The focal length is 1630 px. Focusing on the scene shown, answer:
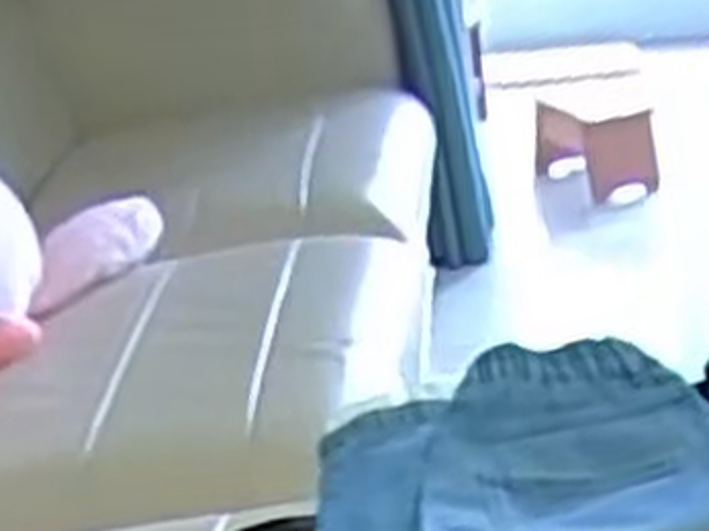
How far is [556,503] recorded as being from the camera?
3.184 ft

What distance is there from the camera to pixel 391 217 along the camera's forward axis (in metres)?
2.354

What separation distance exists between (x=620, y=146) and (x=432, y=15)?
0.443 meters

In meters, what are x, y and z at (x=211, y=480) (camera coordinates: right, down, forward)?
(-0.141, 0.214, 1.626)

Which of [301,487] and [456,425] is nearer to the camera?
[456,425]

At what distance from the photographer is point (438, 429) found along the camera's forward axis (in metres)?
1.040

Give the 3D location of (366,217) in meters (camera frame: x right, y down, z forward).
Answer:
(0.019, -0.072, 2.472)

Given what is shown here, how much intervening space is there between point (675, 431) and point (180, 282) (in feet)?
3.264

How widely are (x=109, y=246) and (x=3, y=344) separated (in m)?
0.229

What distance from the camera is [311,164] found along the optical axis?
2.379 metres

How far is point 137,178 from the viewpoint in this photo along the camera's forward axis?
8.665ft

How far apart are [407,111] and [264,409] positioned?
0.852 meters

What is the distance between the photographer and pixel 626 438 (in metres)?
1.022

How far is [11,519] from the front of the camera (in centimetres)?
154.6

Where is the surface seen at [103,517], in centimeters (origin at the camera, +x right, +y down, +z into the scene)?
(-24.1, 24.3, 159.0)

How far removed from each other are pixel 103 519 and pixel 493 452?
67.7 centimetres

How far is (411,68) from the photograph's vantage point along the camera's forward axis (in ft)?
9.085

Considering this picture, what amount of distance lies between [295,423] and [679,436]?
0.761 meters

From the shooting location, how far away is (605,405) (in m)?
1.045
